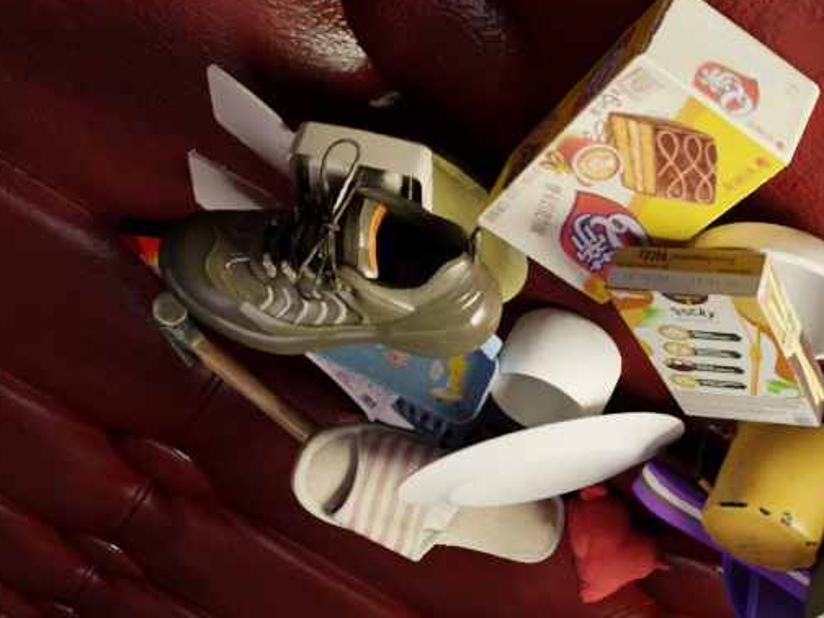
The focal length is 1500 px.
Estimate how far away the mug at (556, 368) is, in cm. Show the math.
Edge pixels: (496, 368), (621, 368)
Actual size across the line of sight: about 10.0 cm
Size in pixels = 621 - 496 = 125 px
Depth = focal length * actual size / size in pixels = 1500 * 10.0 / 125 = 120.0 cm
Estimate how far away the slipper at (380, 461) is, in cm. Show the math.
Edge pixels: (301, 449), (549, 556)
Actual size across the line of sight: about 25.2 cm
Size in pixels = sqrt((549 - 301)^2 + (556 - 449)^2) = 270 px
Depth = focal length * actual size / size in pixels = 1500 * 25.2 / 270 = 140.0 cm
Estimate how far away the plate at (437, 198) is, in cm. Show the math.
Edge pixels: (302, 126), (527, 261)
Actual size across the line of sight: about 19.2 cm
Size in pixels = sqrt((527 - 302)^2 + (261 - 126)^2) = 262 px
Depth = focal length * actual size / size in pixels = 1500 * 19.2 / 262 = 109.9 cm
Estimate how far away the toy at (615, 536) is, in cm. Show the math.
Edge pixels: (580, 489), (627, 584)
Actual size across the line of sight: about 9.9 cm
Size in pixels = sqrt((627 - 580)^2 + (584 - 489)^2) = 106 px
Depth = focal length * actual size / size in pixels = 1500 * 9.9 / 106 = 140.1 cm
